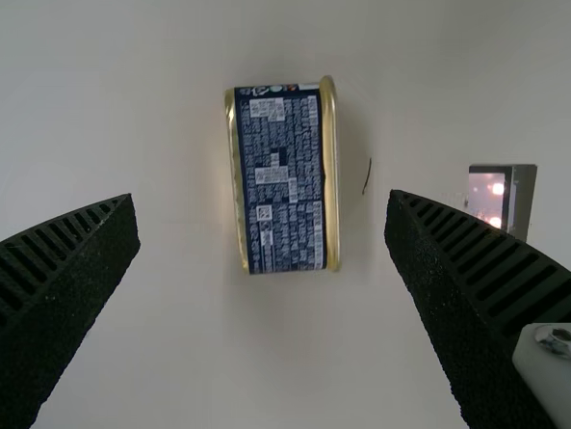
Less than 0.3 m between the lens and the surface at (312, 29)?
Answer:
yes
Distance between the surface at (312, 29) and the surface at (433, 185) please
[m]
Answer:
~0.125 m
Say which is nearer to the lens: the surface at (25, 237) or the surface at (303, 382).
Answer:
The nearer one is the surface at (25, 237).
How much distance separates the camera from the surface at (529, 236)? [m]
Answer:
Roughly 0.270 m from the viewpoint.
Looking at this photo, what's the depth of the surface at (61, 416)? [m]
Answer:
The depth is 0.247 m.
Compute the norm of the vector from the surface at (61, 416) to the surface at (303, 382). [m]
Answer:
The distance is about 0.162 m.
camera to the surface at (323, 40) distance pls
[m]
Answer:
The camera is 0.220 m from the surface at (323, 40).
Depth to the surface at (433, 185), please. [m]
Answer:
I'd say 0.250 m.
